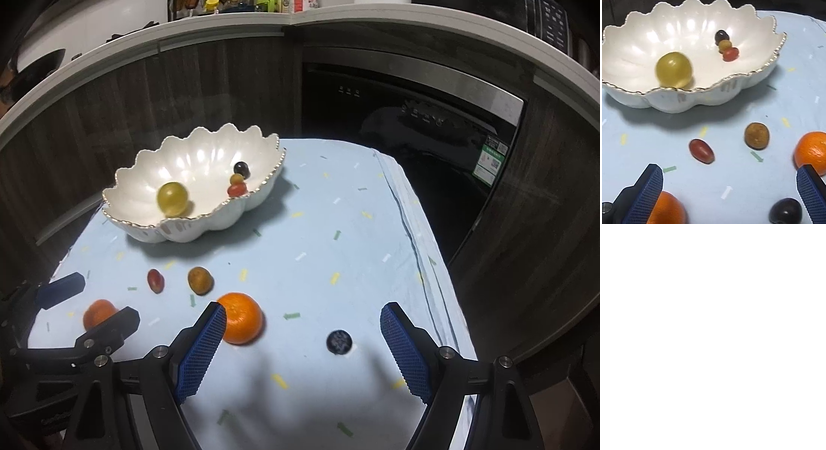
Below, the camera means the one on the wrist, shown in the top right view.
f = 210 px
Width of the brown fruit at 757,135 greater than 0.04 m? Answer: nope
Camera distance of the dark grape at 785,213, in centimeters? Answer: Depth: 14.6 cm.
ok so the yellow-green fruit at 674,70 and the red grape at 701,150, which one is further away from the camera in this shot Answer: The farther one is the yellow-green fruit.
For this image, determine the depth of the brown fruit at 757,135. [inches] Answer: About 8.0 in.
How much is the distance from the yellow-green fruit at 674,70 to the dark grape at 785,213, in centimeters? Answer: roughly 19.5 cm
